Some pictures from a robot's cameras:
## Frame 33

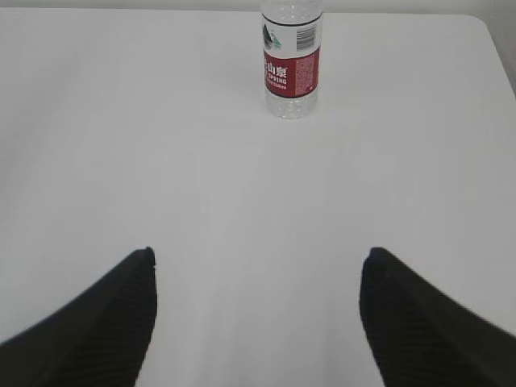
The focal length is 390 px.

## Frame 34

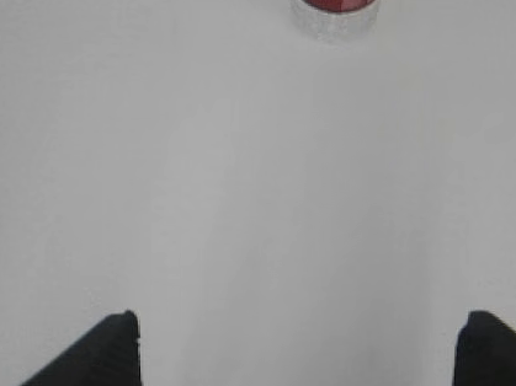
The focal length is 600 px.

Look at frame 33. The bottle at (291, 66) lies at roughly 41.5 centimetres from the camera.
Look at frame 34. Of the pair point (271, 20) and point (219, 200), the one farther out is point (271, 20).
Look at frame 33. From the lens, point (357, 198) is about 39.6 centimetres away.
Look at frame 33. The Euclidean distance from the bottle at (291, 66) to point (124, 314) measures 36.1 centimetres.
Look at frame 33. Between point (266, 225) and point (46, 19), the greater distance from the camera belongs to point (46, 19).
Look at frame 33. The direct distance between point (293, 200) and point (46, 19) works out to 52.0 centimetres.
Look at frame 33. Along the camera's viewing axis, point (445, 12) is 61.0 centimetres out.
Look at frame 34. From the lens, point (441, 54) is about 42.1 centimetres away.
